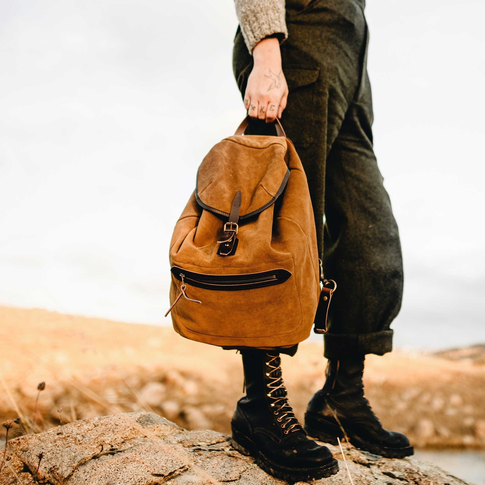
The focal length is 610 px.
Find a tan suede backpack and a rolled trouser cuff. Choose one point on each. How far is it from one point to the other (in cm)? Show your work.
Tan suede backpack: at (248, 248), depth ≈ 116.6 cm
Rolled trouser cuff: at (357, 344), depth ≈ 141.4 cm
Offset in the image plane ≈ 33.7 cm
Depth offset = 141.4 - 116.6 = 24.8 cm
Total distance = √(offset in the image plane² + depth offset²) = √(33.7² + 24.8²) = 41.8 cm
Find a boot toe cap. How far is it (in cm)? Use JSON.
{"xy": [312, 455], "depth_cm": 122.4}
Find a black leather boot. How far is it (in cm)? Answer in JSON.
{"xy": [351, 413], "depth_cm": 144.3}
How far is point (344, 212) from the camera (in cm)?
145.6
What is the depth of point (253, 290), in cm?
115.3
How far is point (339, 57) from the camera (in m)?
1.354
